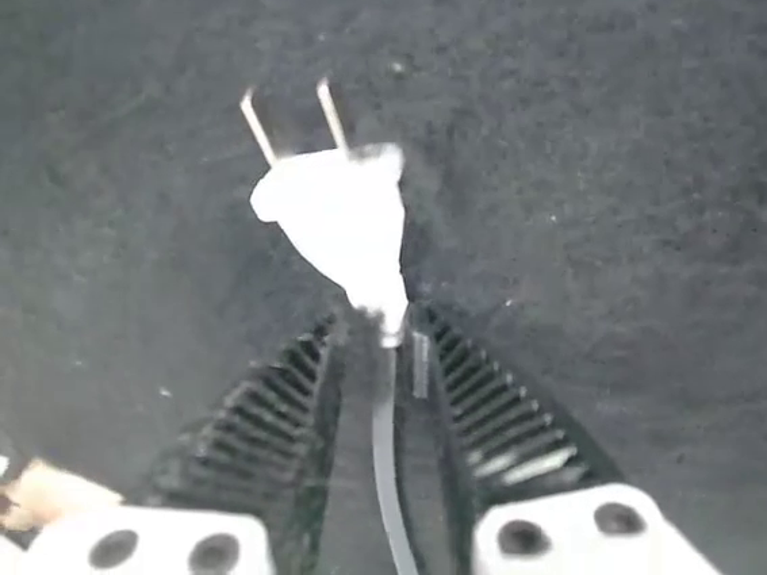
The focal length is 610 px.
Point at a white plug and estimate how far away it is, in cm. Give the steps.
Pixel: (334, 202)
Edge pixels: (295, 245), (396, 146)
Size in pixels = sqrt((396 - 295)^2 + (245 - 146)^2) = 141 px
Real size: about 2.5 cm
Distance = focal length * real size / size in pixels = 610 * 2.5 / 141 = 10.8 cm
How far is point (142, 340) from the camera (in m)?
0.124
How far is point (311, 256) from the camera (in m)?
0.108
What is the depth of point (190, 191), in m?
0.108
